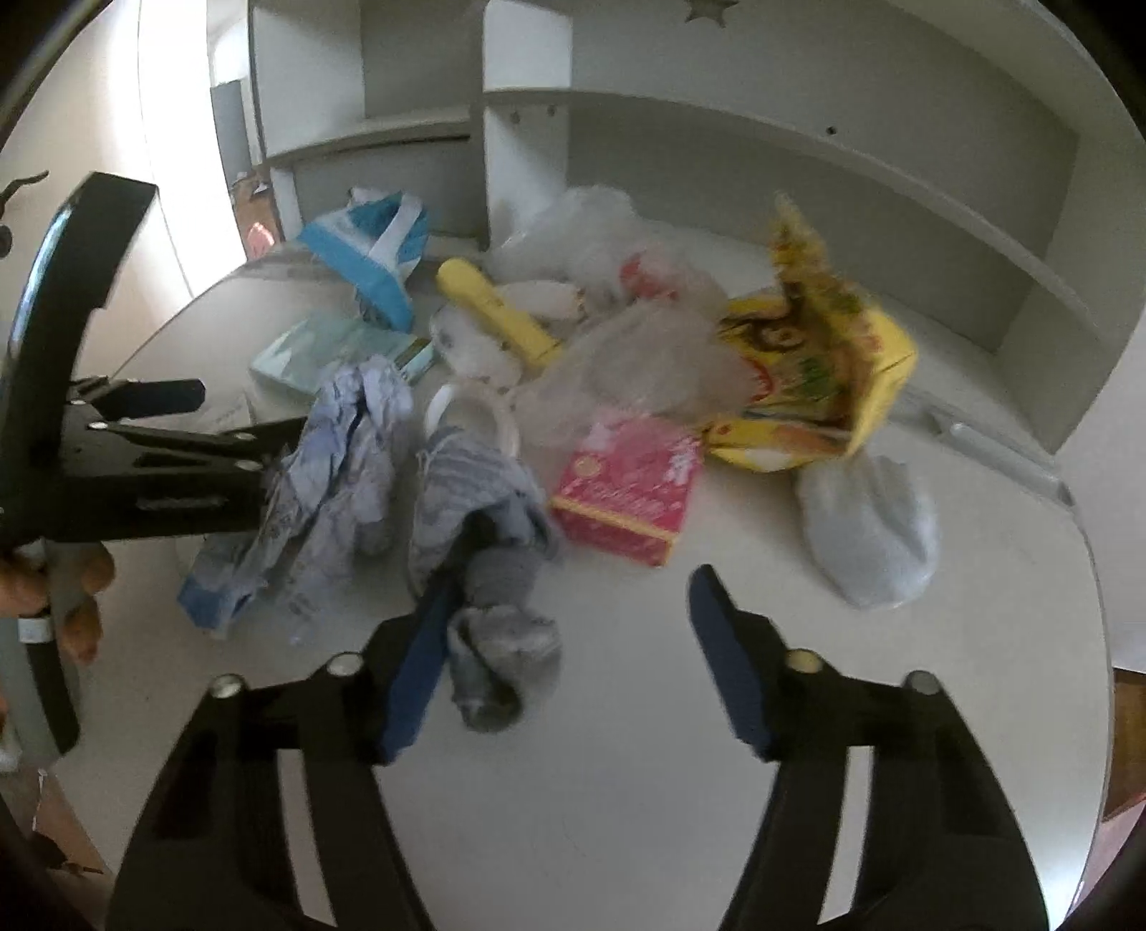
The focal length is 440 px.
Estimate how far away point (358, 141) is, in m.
0.235
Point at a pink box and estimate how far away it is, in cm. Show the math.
Pixel: (627, 483)
Edges: (568, 465), (688, 502)
Span in the image = sqrt((688 - 568)^2 + (502 - 465)^2) = 126 px
Real span ≈ 3.7 cm
Depth = focal length * real span / span in the image = 440 * 3.7 / 126 = 12.9 cm
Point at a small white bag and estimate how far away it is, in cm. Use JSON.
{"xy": [869, 515], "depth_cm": 10.8}
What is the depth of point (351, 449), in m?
0.134
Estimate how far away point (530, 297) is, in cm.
18.2
